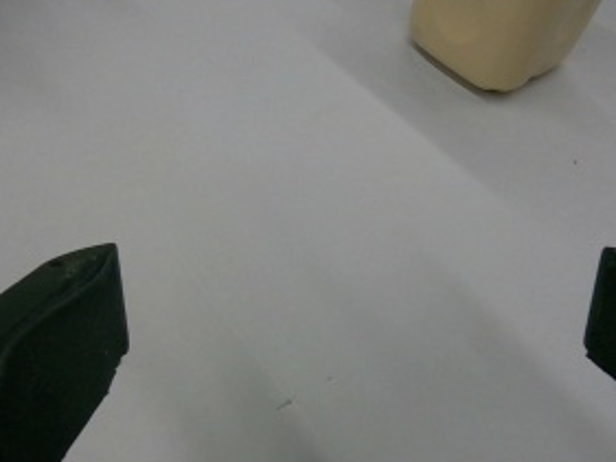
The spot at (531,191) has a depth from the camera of 236 millimetres.
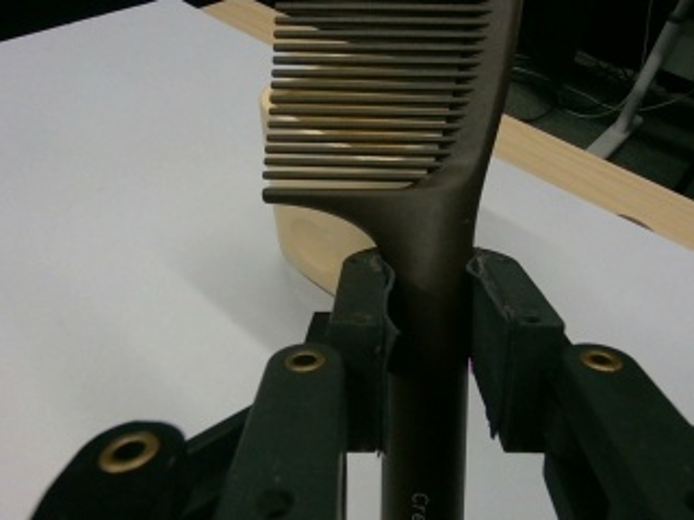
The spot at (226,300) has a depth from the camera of 277 millimetres.
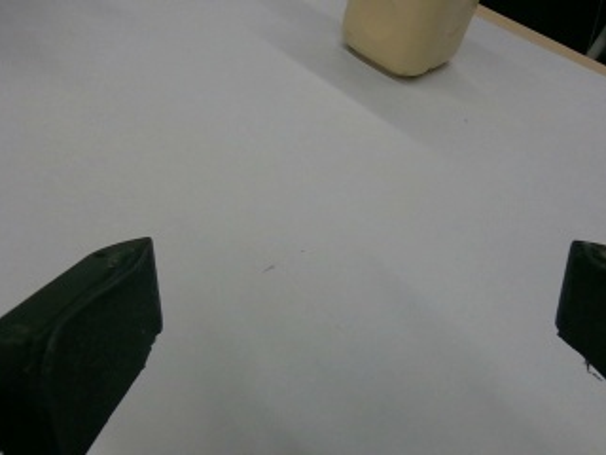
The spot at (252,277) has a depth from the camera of 193 millimetres.
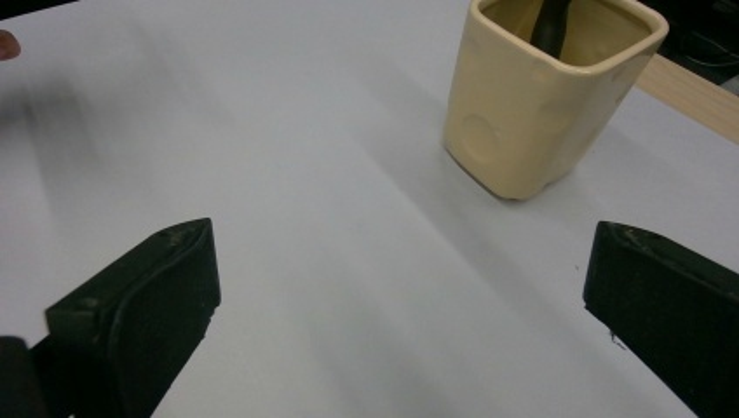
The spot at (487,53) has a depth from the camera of 200 millimetres.
